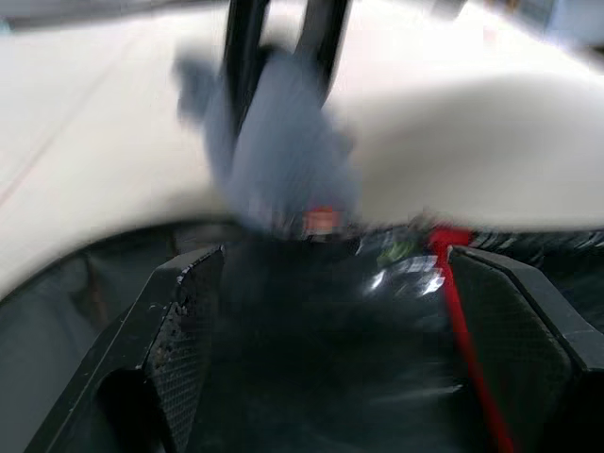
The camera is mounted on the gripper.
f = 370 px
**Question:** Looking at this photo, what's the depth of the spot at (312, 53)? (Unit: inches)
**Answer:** I'd say 5 in.

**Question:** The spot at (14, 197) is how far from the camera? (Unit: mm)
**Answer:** Roughly 201 mm.

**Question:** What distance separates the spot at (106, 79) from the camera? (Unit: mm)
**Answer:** About 314 mm from the camera.

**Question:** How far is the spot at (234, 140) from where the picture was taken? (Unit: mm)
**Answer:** Approximately 129 mm.

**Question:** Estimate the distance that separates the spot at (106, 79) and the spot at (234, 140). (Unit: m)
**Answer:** Just about 0.25 m.

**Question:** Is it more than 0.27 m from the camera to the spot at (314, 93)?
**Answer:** no

